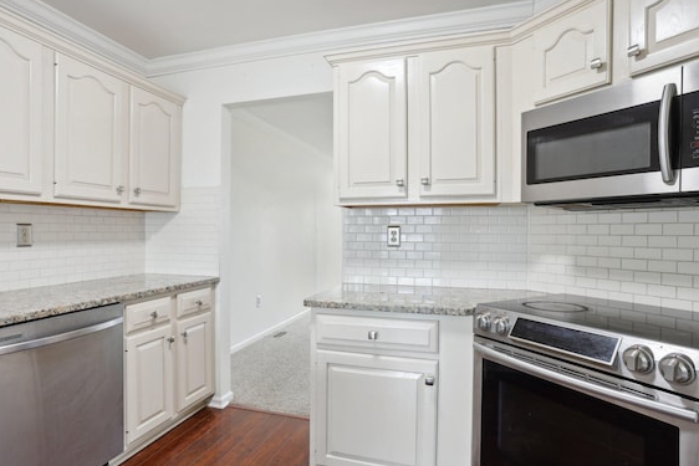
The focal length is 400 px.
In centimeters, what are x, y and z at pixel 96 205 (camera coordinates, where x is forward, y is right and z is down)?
(226, -141, -15)

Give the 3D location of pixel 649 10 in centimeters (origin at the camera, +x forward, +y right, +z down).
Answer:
(141, 106, -78)

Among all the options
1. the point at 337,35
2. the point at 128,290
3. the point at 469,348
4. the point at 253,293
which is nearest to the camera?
the point at 469,348

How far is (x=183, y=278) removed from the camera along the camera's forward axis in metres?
2.58

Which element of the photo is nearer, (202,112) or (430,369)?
(430,369)

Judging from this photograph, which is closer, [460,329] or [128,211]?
[460,329]

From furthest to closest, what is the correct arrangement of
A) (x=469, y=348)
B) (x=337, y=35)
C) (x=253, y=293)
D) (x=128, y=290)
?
(x=253, y=293), (x=337, y=35), (x=128, y=290), (x=469, y=348)

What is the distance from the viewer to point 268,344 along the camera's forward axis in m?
4.19

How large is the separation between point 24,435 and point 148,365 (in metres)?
0.64

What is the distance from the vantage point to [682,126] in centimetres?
124

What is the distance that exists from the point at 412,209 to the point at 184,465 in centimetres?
183

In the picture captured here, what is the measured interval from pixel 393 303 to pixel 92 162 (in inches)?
70.7

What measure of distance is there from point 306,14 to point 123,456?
2589 mm

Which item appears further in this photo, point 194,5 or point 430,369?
point 194,5

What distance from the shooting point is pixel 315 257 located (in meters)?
6.17

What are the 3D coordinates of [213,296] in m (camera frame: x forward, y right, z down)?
(2.72, -0.92, 0.43)

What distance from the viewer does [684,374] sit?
1.04 m

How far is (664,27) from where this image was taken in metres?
1.36

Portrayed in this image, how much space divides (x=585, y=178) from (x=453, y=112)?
726mm

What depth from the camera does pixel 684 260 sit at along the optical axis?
1602 millimetres

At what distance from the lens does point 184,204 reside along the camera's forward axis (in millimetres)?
2857

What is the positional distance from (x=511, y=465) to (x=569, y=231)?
1.15 metres

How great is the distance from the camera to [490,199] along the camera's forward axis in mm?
1974
